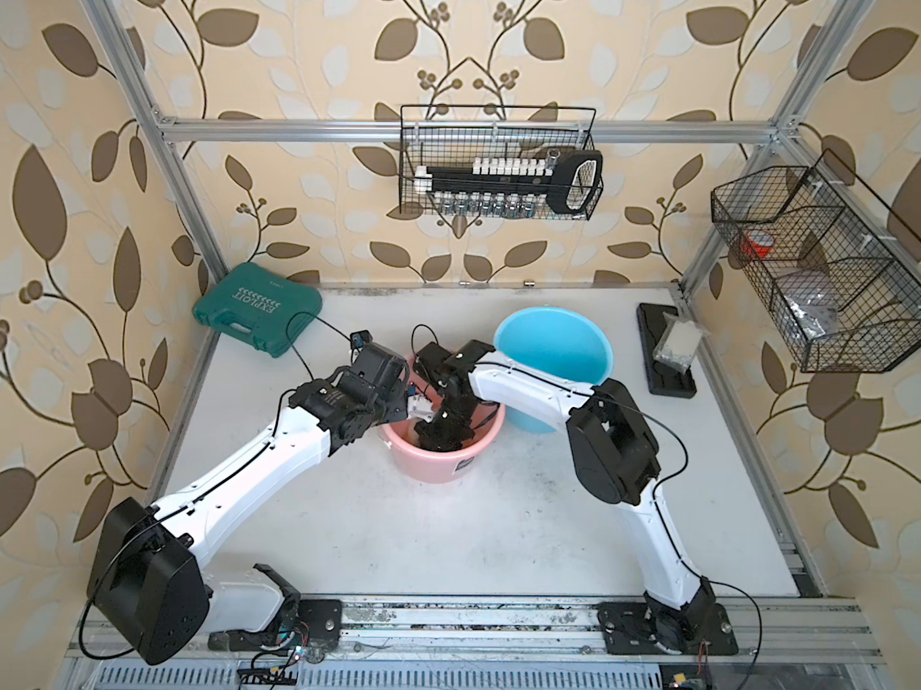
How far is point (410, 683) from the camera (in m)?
0.709
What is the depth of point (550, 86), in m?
0.880
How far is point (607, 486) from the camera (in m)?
0.562
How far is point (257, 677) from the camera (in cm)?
73.6
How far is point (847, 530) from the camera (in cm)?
79.8
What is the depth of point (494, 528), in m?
0.856
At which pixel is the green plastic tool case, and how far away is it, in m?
(264, 304), 1.123 m
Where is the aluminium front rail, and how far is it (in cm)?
(378, 631), 75.6 cm
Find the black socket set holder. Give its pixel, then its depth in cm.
(570, 181), 85.3 cm
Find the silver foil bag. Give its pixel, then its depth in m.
(816, 314), 0.734 m
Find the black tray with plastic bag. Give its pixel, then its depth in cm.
(671, 343), 104.0 cm
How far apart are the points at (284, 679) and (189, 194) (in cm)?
93.1
